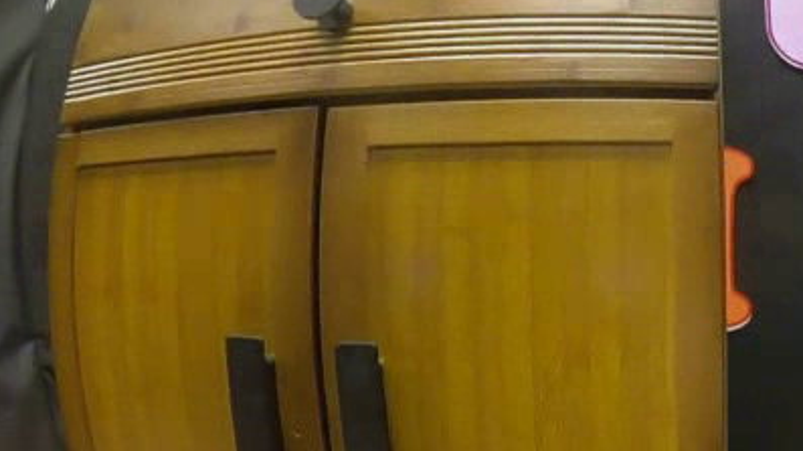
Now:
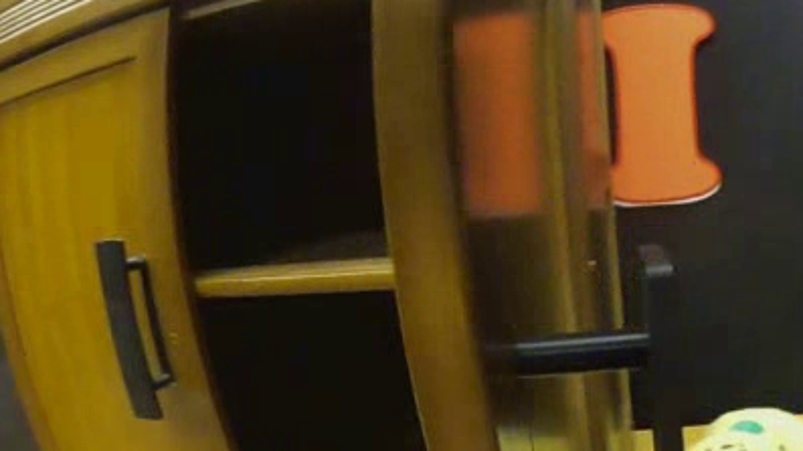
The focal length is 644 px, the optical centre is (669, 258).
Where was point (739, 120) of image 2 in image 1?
[769, 257]
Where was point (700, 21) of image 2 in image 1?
[743, 163]
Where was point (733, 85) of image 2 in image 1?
[766, 225]
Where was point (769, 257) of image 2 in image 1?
[790, 379]
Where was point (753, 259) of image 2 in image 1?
[776, 381]
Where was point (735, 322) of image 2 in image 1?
[756, 438]
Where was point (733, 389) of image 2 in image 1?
out of view
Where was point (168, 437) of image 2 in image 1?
out of view
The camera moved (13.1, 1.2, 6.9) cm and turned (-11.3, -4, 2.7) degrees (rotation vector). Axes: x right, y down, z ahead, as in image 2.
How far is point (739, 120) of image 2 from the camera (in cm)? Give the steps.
Same point in image 1: (769, 257)
Lens distortion: too large to triangulate
Depth by eye ≈ 98.0 cm
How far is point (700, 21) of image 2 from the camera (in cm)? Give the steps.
Same point in image 1: (743, 163)
Lens distortion: too large to triangulate
Depth by eye ≈ 93.7 cm
